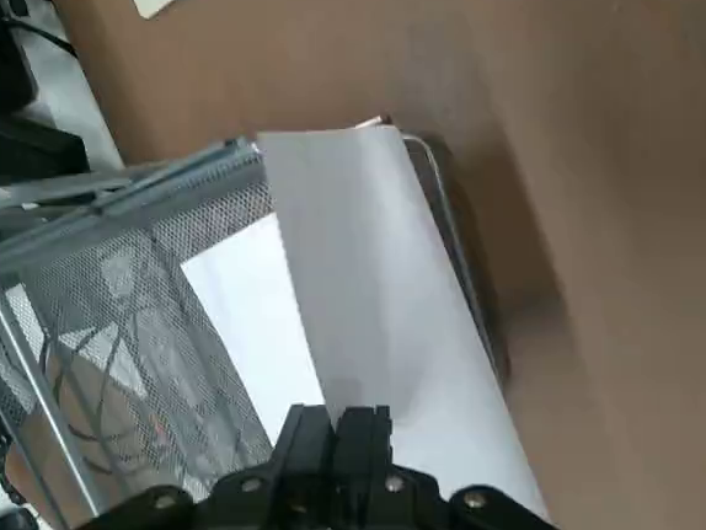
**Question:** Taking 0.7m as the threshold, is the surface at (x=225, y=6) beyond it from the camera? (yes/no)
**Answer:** no

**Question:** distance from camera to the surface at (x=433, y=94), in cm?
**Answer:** 39.1cm

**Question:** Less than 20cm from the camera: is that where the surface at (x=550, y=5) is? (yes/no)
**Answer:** no

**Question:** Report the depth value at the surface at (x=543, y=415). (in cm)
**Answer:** 42.2cm

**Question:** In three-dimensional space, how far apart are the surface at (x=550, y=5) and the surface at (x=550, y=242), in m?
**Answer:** 0.177m

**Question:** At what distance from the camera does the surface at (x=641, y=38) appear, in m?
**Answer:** 0.332m

